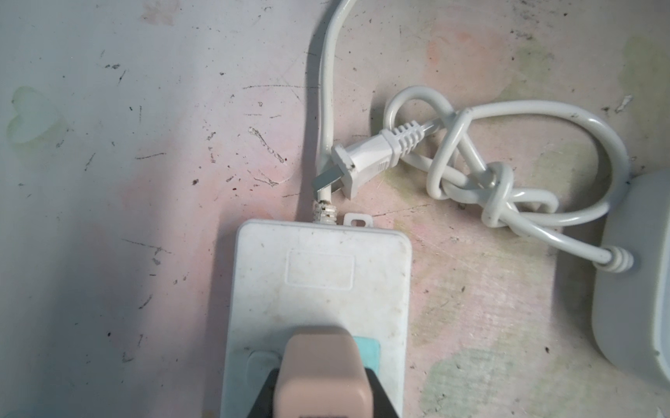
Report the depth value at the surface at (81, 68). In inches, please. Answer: 5.9 inches
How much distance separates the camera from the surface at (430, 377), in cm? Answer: 13.4 centimeters
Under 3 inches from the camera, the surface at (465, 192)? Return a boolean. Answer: False
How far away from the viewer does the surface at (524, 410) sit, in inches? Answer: 5.3 inches
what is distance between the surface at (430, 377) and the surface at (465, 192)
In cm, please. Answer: 9.0 centimeters
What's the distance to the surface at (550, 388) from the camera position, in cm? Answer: 13.5 centimeters
